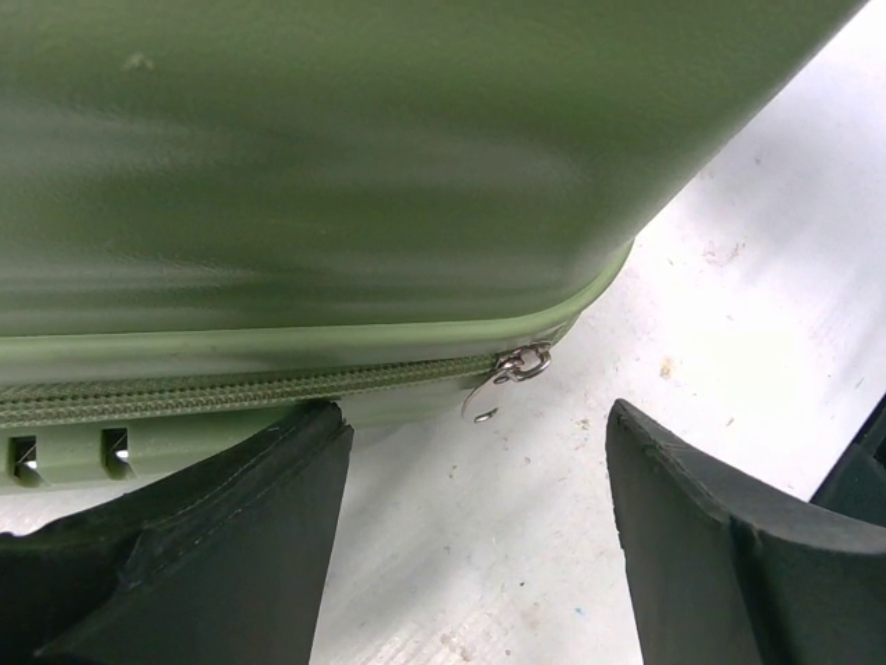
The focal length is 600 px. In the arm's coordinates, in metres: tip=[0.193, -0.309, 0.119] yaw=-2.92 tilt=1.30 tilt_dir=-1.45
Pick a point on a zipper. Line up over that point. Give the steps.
Zipper: pixel (3, 408)
Where the gripper would land: (393, 477)
Error right in the image ≈ -0.089 m
Error up in the image ≈ -0.015 m (measured parallel to the ground, though from here the point appears above the landing spot)
Image right, in the arm's axes = (cos(yaw), sin(yaw)) = (cos(-2.92), sin(-2.92)) = (-0.976, -0.220)
Image up, in the arm's axes = (-sin(yaw), cos(yaw)) = (0.220, -0.976)
Move = error right · image right + error up · image up = -0.089 · (-0.976, -0.220) + (-0.015) · (0.220, -0.976) = (0.084, 0.034) m
New position = tip + move = (0.193, -0.309) + (0.084, 0.034) = (0.277, -0.275) m
Distance to move = √(0.084² + 0.034²) = 0.091 m
Lined up already (within 0.02 m)? 0.091 ≥ 0.02, so no
